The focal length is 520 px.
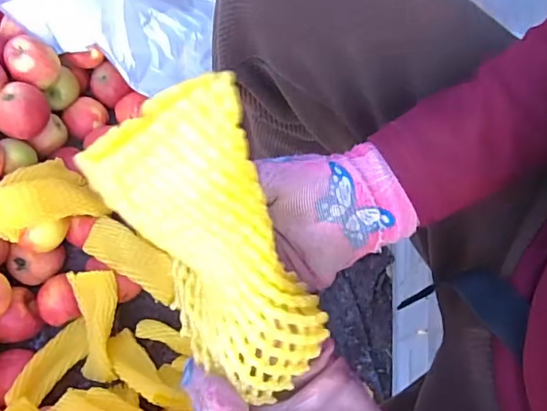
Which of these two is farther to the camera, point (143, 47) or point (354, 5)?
point (143, 47)

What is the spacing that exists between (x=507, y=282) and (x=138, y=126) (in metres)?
0.259

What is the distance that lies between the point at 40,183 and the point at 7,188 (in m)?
0.039

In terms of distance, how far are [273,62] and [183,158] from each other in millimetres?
256

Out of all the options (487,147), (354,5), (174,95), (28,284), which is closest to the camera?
(174,95)

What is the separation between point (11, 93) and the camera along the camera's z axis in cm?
69.4

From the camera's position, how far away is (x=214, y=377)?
232 mm

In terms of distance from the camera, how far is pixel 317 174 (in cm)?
29.8

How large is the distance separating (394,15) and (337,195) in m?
0.149

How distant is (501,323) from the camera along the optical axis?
1.038 ft

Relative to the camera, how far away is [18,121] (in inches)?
27.48

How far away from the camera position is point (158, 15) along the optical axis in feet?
2.561

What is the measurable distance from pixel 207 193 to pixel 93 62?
2.321 ft

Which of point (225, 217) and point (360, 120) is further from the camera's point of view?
point (360, 120)

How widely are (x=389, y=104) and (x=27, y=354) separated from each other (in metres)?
0.600

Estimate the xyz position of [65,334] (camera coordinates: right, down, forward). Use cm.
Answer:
(-27.8, 17.2, 69.3)

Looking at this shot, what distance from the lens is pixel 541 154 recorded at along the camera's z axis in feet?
1.048

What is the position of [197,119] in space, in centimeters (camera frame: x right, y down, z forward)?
(-2.5, -2.9, 17.5)

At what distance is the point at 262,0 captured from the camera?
378 millimetres

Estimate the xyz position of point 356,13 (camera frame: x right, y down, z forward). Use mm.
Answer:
(57, -132, 365)

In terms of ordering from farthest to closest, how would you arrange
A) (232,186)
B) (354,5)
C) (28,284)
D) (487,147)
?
(28,284) > (354,5) > (487,147) > (232,186)

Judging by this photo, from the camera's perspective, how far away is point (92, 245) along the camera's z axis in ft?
2.304

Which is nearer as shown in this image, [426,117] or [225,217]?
[225,217]
